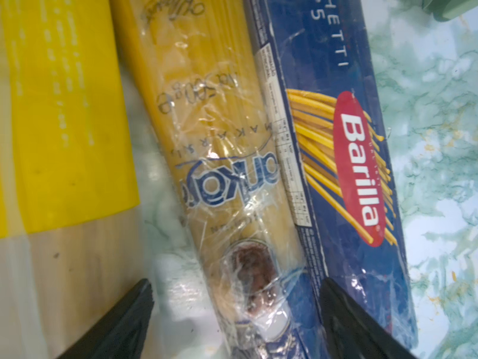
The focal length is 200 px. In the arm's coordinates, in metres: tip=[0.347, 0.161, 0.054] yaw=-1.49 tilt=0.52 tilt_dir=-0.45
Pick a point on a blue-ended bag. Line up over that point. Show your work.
Blue-ended bag: pixel (217, 149)
Going straight down, the gripper lands at: (226, 274)
Gap right in the image: about -0.005 m
Gap up in the image: about 0.063 m
Image right, in the arm's axes = (cos(yaw), sin(yaw)) = (cos(-1.49), sin(-1.49)) = (0.081, -0.997)
Image up, in the arm's axes = (-sin(yaw), cos(yaw)) = (0.997, 0.081)
Move = gap right * image right + gap up * image up = -0.005 * (0.081, -0.997) + 0.063 * (0.997, 0.081) = (0.062, 0.010) m
New position = tip + move = (0.347, 0.161) + (0.062, 0.010) = (0.409, 0.171) m
Length of the move = sqrt(0.062^2 + 0.010^2) = 0.063 m
Already lined up (within 0.02 m)? 0.063 >= 0.02, so no
